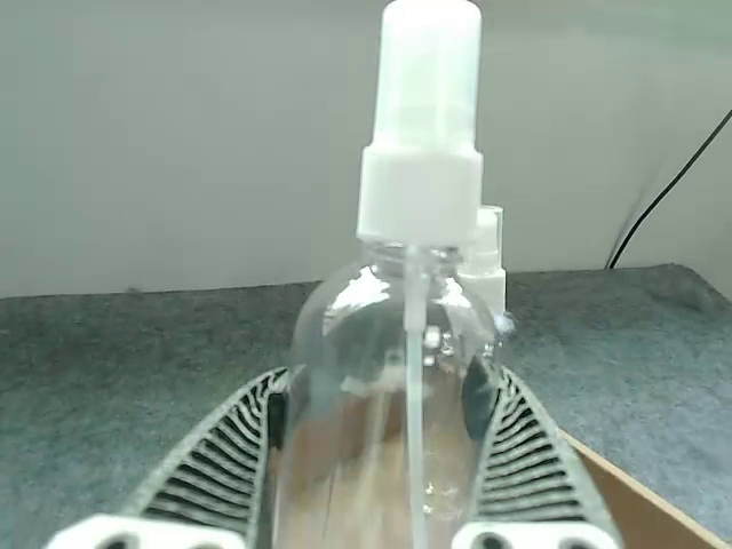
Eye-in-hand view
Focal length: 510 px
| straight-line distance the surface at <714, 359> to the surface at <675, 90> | 21.2cm. |
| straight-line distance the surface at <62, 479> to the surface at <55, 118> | 22.0cm. |
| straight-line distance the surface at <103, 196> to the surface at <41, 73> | 8.3cm. |
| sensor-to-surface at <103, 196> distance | 35.9cm. |
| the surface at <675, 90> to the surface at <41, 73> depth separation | 9.7cm. |
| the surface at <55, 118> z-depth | 32.8cm. |
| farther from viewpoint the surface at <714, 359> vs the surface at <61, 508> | The surface at <714, 359>. |
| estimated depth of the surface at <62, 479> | 24.8cm. |
